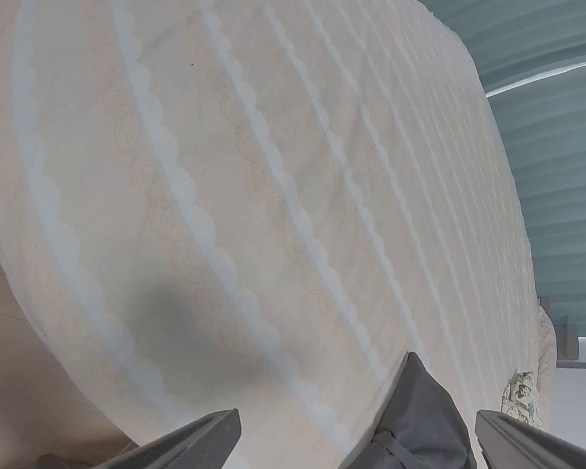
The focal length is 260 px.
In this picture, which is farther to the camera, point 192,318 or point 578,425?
point 578,425

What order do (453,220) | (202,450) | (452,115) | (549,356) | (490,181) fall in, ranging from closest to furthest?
(202,450) → (453,220) → (452,115) → (490,181) → (549,356)

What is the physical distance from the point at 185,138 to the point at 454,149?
503 millimetres

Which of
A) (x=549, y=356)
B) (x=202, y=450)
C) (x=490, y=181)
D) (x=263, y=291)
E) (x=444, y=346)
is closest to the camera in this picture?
(x=202, y=450)

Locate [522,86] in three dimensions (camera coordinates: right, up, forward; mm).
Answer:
(1129, 884, 958)

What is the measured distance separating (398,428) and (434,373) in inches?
5.47

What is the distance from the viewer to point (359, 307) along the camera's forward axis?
0.226m

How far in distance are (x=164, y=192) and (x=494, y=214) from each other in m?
0.751

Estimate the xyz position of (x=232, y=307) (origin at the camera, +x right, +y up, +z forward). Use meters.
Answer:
(-0.041, -0.046, 0.165)

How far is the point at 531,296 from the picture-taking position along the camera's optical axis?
839 millimetres

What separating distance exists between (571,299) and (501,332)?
143.9cm

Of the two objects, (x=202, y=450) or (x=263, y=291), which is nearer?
(x=202, y=450)

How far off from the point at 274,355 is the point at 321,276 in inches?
2.91

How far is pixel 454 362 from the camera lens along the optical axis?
12.36 inches

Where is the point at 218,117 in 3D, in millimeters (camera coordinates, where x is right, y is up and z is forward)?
(-57, 86, 189)

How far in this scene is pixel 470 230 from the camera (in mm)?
433

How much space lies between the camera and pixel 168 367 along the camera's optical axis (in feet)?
0.440

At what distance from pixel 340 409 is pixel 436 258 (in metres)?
0.251

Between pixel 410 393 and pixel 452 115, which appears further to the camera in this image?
pixel 452 115

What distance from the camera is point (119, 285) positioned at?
0.133 metres

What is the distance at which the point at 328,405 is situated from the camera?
18.1cm

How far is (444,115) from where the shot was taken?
468 millimetres

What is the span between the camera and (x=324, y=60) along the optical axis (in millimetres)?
273
